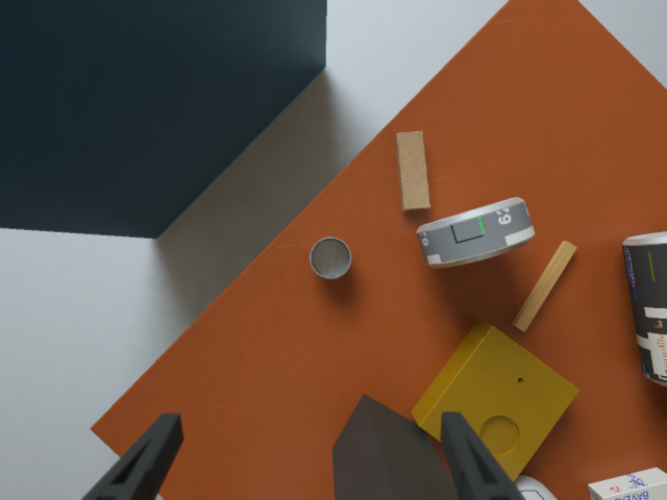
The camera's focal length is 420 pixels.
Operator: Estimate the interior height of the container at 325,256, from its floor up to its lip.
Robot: 2.4cm
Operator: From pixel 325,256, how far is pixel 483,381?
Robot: 16.8cm
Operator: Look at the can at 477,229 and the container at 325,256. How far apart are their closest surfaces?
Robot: 5.5cm
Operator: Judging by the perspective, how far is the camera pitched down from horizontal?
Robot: 88 deg
